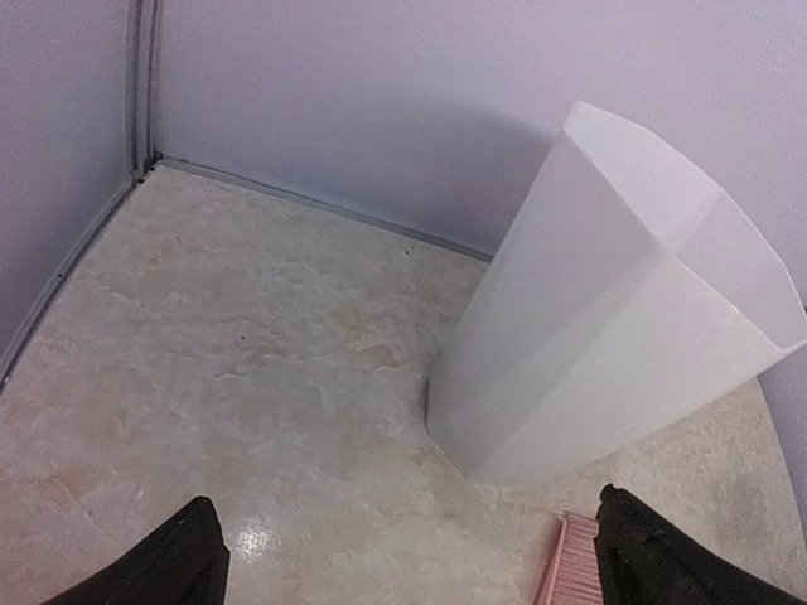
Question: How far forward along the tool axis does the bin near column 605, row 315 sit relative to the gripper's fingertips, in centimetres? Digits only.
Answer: 11.8

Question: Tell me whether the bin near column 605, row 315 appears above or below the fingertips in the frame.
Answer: above

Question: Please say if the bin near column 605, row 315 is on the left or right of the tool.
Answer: right

